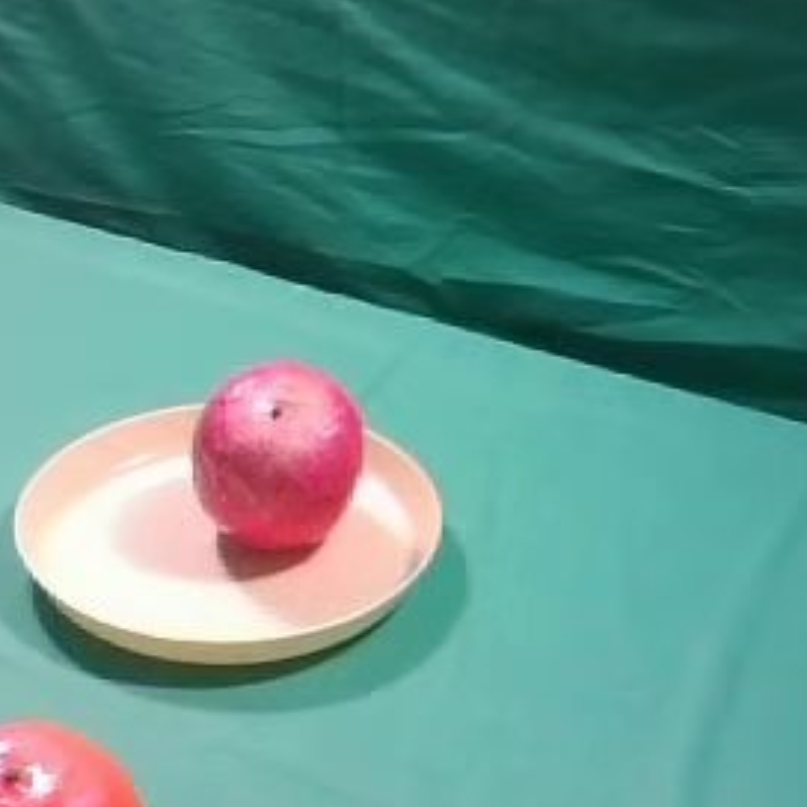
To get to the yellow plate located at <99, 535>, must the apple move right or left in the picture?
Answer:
left
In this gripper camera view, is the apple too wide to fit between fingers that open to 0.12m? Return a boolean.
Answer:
false
